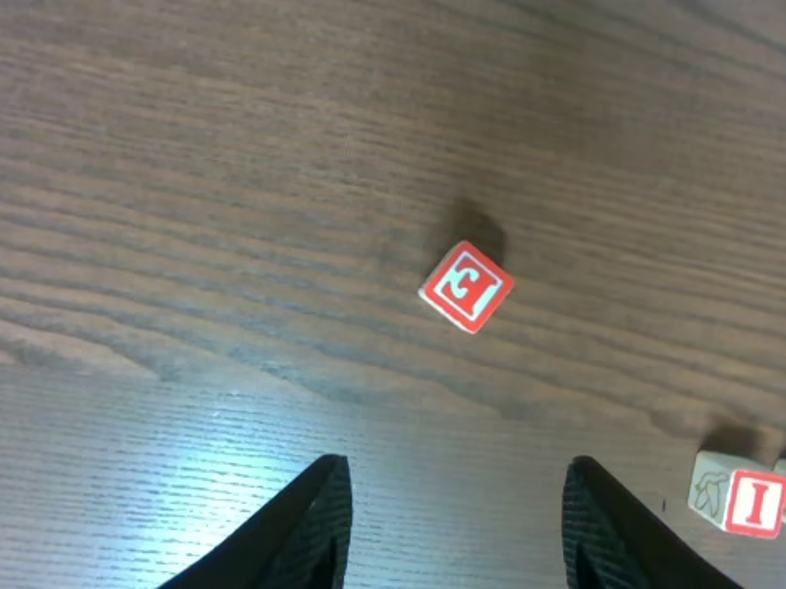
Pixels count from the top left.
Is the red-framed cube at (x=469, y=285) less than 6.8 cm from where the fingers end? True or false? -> False
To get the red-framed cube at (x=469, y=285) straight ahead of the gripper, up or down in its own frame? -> Down
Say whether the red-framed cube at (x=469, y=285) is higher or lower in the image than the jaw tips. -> Higher
